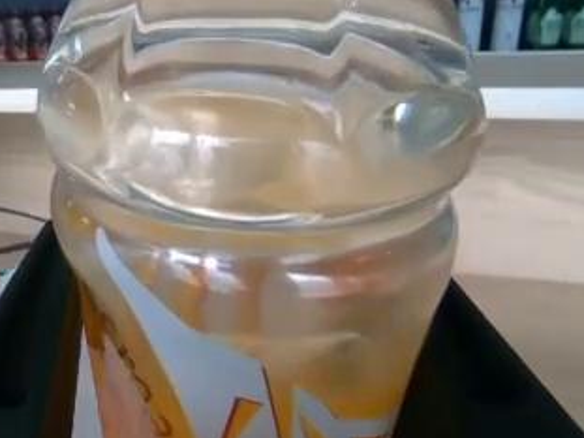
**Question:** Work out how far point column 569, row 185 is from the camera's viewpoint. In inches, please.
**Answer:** 20.2 in

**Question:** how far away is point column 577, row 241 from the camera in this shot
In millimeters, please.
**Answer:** 529 mm

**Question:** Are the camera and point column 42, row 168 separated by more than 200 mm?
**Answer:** yes

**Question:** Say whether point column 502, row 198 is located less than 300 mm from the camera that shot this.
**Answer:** no

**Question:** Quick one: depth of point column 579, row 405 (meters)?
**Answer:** 0.408 m

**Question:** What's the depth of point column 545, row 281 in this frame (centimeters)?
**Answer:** 54.3 cm

